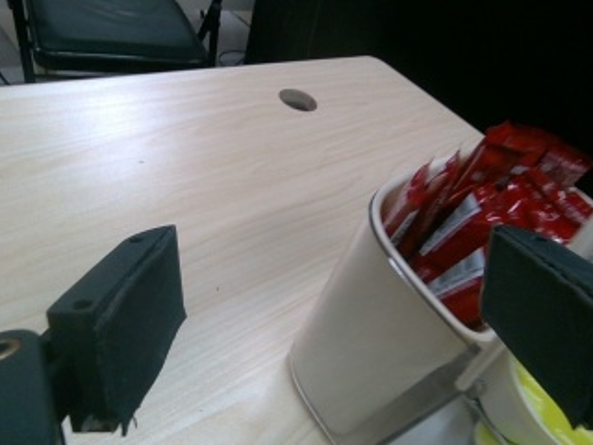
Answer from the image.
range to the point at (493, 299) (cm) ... 9
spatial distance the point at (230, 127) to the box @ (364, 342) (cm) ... 30
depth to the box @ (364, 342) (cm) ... 18
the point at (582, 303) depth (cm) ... 7
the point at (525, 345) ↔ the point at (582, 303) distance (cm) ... 2
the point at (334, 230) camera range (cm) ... 36
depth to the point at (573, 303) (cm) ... 7
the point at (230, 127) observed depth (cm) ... 41
